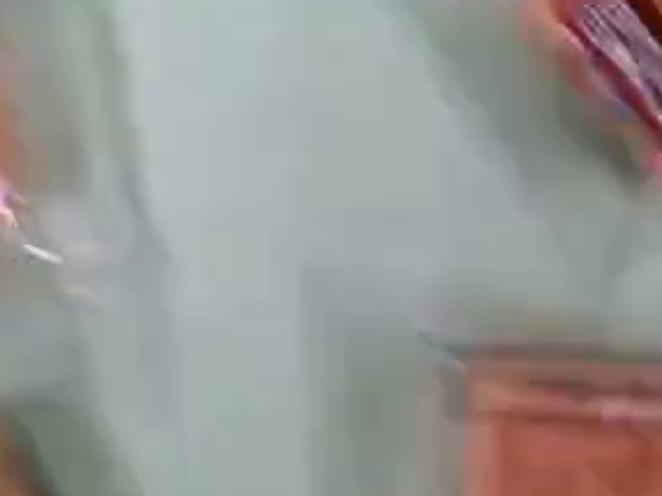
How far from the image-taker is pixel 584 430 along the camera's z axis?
0.22 metres

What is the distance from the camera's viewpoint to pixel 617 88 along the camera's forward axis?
21.6 centimetres

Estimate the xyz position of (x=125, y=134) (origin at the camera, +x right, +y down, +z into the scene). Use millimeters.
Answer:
(-61, -34, 274)

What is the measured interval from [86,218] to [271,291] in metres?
0.06

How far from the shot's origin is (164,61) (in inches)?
10.66

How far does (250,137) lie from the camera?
27.0cm

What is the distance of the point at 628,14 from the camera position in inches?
8.32

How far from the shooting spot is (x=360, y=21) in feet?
0.87

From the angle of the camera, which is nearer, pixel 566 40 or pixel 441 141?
pixel 566 40

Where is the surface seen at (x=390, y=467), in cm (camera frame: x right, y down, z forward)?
(1.9, 6.7, 27.4)

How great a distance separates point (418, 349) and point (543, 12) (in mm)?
106

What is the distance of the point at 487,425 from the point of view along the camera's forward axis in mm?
227

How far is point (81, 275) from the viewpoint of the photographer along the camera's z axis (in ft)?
0.91

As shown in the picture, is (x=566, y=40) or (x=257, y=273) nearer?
(x=566, y=40)

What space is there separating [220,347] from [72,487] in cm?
6.5

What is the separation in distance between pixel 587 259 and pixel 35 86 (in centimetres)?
17.4

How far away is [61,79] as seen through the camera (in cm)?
27.4

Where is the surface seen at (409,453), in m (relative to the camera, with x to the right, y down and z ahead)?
(0.024, 0.063, 0.273)

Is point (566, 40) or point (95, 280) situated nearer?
point (566, 40)

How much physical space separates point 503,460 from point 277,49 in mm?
134

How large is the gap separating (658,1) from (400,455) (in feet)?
0.49
